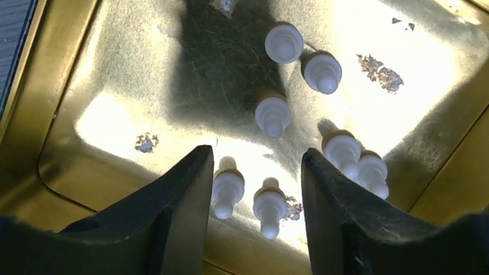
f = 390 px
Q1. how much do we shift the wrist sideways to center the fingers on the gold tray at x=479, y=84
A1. Right by 0.10 m

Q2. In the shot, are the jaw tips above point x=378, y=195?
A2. Yes

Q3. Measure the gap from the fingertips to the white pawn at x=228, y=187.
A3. 0.04 m

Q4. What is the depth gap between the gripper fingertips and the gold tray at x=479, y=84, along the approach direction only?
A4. 0.03 m

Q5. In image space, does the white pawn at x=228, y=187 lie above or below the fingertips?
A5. Below

